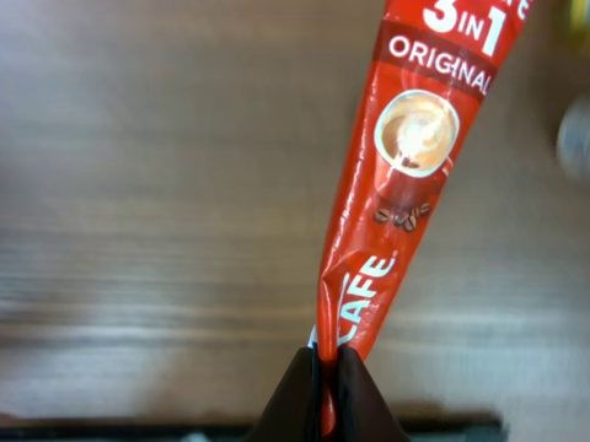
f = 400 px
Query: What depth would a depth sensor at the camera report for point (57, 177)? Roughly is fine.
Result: 34 cm.
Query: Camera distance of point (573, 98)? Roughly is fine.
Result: Approximately 32 cm.
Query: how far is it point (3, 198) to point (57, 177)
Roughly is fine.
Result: 5 cm
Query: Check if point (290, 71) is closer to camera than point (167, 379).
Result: Yes
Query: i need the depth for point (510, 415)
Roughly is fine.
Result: Approximately 40 cm.
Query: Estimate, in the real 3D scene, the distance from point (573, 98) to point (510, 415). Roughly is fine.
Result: Roughly 32 cm.
